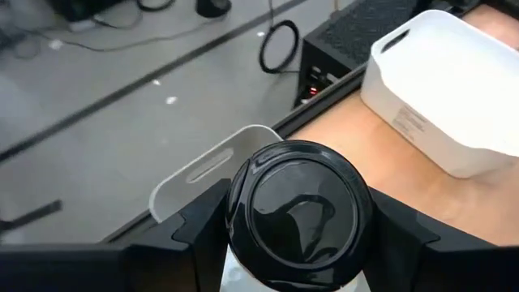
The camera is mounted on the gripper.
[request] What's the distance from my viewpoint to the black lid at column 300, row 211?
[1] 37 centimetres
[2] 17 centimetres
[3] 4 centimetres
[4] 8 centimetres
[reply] [4] 8 centimetres
